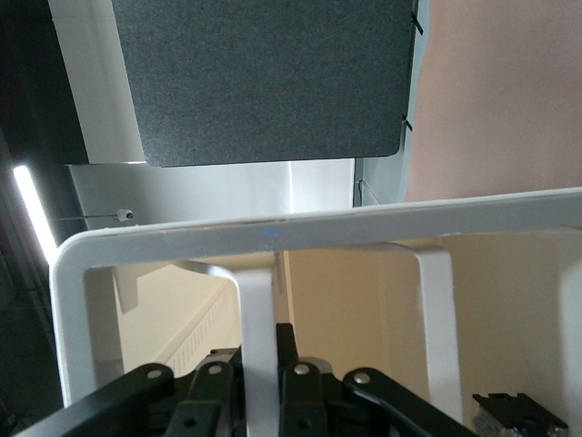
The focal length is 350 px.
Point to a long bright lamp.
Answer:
(37, 217)

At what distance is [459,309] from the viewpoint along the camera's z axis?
231 mm

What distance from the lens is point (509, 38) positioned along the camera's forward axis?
322mm

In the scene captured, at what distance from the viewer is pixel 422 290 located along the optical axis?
13.4 centimetres

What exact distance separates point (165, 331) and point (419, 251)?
0.453 feet

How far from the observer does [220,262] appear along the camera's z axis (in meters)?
0.129

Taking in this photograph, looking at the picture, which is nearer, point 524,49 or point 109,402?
point 109,402

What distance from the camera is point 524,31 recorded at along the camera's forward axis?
11.99 inches

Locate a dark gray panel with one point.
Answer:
(265, 77)

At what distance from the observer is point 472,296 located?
226 mm

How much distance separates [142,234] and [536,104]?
32.6 centimetres

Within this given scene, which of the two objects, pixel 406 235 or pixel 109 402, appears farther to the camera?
pixel 406 235

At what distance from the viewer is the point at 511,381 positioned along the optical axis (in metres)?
0.196

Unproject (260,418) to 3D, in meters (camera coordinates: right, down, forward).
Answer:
(-0.011, 0.066, 0.119)

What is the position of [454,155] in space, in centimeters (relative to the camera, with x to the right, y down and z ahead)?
(20.0, -8.4, 43.8)

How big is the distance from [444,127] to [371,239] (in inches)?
15.79

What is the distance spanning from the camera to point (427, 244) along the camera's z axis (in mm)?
135

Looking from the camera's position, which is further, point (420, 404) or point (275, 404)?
point (275, 404)
